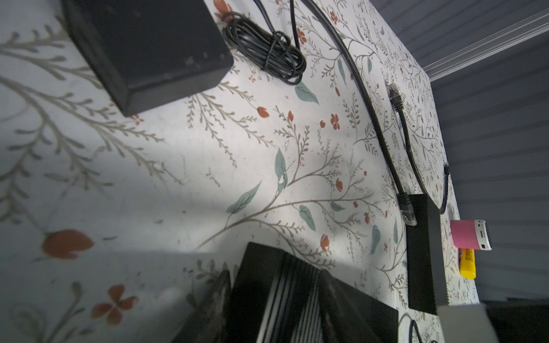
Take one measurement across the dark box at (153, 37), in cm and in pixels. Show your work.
Physical span ≈ 5.2 cm
Edge pixels: (87, 60), (212, 18)
Apparent span = √((212 − 87)² + (60 − 18)²) = 132 px
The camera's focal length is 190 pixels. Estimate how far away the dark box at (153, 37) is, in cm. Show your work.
Distance from the camera = focal length × physical span / apparent span = 190 × 5.2 / 132 = 7.5 cm
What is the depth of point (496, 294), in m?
0.534
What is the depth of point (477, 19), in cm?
45.8
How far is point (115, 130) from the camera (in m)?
0.079
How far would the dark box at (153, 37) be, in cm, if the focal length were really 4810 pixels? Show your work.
Distance from the camera = focal length × physical span / apparent span = 4810 × 5.2 / 132 = 189.5 cm
